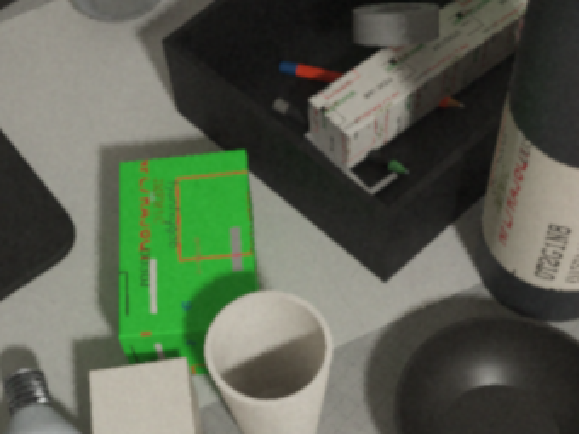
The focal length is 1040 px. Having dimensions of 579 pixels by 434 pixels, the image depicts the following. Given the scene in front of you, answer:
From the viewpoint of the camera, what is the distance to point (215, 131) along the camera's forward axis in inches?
28.12

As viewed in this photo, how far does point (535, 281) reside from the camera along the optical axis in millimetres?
609

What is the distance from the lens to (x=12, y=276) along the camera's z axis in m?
0.67

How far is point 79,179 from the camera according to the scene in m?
0.72

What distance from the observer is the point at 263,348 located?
587 millimetres

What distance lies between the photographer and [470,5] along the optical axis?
726 mm

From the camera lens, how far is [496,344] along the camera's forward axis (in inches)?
24.24
